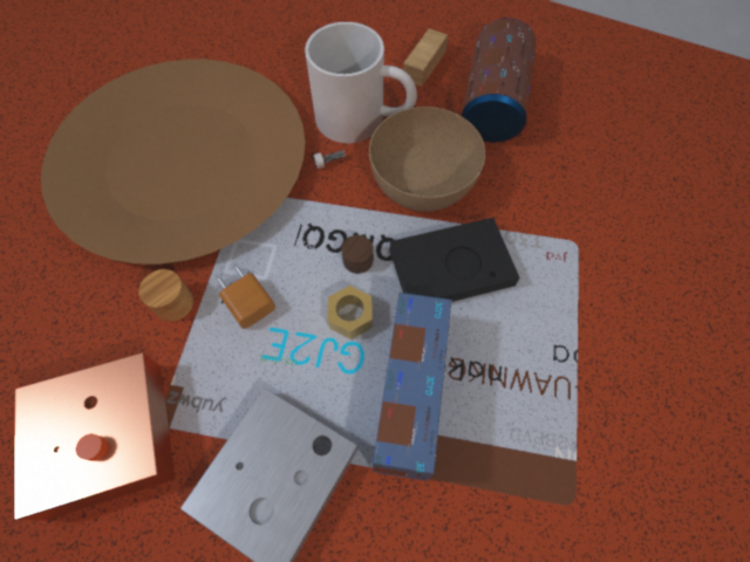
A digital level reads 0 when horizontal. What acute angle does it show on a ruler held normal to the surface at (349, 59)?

about 0 deg

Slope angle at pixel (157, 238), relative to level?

about 14 deg

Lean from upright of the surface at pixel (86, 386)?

about 90 deg

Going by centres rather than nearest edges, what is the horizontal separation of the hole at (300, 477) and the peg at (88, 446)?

about 15 centimetres

